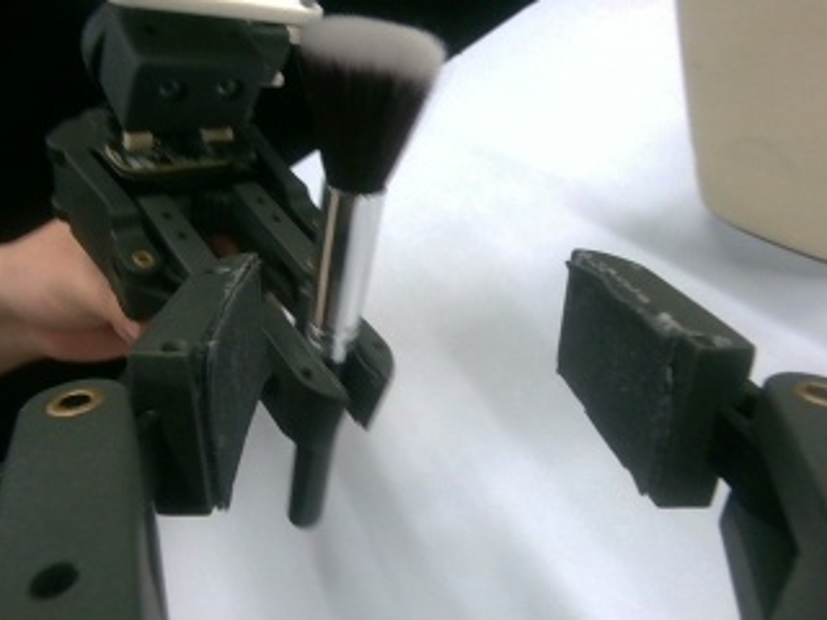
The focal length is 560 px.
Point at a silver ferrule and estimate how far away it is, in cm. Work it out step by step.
Location: (350, 210)
Edges: (315, 271), (369, 280)
Size in the image = √((369 − 315)² + (280 − 271)²) = 55 px
Actual size ≈ 1.3 cm
Distance = focal length × actual size / size in the image = 560 × 1.3 / 55 = 13.2 cm
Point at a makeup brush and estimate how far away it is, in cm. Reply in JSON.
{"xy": [368, 58], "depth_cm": 10.8}
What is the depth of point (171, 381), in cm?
7.3
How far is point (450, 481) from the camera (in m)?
0.225
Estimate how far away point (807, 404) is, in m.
0.066
